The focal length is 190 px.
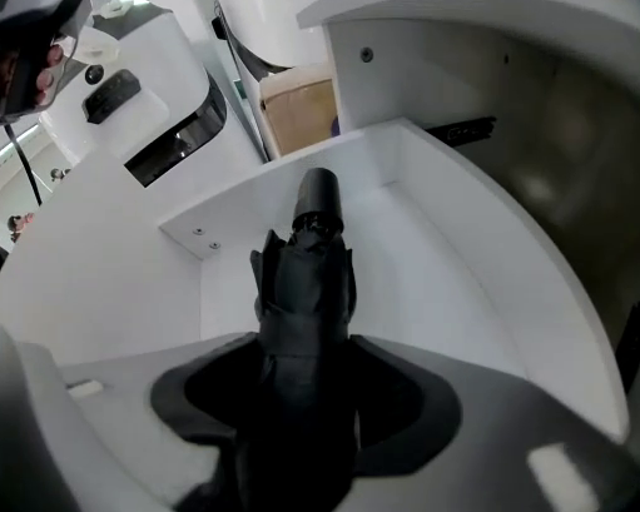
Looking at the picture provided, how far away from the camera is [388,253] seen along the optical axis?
0.647 feet

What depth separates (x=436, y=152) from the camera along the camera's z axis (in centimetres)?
14.4

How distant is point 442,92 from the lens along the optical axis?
0.164 m

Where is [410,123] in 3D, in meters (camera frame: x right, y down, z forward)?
(0.103, -0.144, 0.171)

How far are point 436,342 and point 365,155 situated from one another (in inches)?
7.82

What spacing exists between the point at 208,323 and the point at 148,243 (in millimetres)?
117

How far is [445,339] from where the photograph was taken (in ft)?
0.488

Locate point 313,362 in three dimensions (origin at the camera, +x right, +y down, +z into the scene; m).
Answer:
(-0.002, 0.053, 0.089)

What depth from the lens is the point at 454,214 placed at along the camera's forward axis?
16.0 centimetres

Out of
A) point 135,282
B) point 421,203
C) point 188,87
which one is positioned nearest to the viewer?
point 135,282

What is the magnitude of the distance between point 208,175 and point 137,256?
420 millimetres

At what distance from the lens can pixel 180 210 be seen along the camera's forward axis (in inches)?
6.81

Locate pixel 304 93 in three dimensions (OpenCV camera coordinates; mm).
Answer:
(-18, -238, 220)

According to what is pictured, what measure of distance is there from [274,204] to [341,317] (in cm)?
15.3

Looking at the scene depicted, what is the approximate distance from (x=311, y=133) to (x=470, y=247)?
28.0 centimetres

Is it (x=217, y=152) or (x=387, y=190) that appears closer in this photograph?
(x=387, y=190)

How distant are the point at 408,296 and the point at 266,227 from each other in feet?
0.588

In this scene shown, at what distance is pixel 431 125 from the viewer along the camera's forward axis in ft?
0.672

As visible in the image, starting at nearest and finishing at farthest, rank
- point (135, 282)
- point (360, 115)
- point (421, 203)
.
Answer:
point (135, 282), point (360, 115), point (421, 203)

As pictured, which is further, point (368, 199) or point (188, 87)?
point (188, 87)

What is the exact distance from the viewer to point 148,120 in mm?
298

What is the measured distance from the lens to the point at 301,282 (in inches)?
3.99
